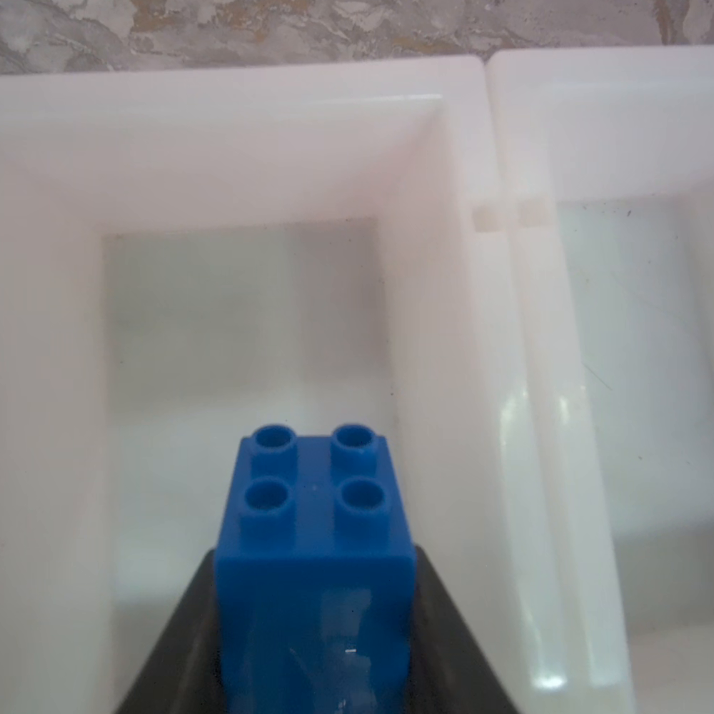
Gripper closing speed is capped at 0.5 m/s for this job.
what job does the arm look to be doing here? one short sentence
It seems to be putting a blue toy brick into a white bin or lifting it out.
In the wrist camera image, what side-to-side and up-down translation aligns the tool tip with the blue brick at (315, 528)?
right by 0.0 inches; up by 0.8 inches
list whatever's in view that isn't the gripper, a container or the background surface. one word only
brick
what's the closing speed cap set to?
0.5 m/s
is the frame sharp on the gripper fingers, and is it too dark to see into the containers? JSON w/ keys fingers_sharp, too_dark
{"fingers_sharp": false, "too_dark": false}
